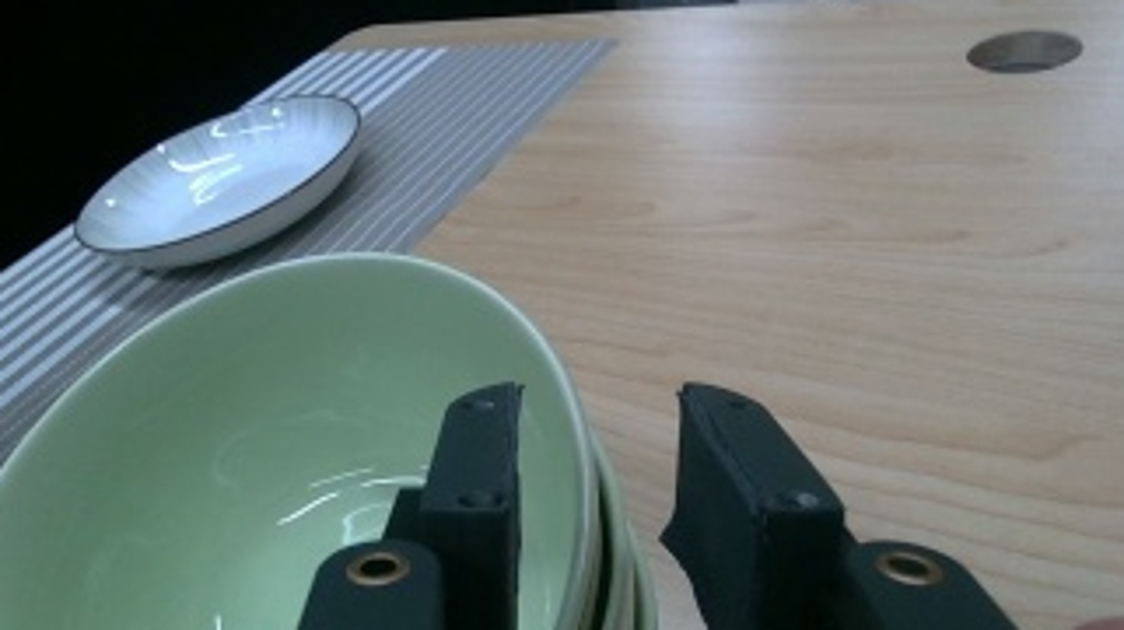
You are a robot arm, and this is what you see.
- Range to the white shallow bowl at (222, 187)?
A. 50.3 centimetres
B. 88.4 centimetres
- A
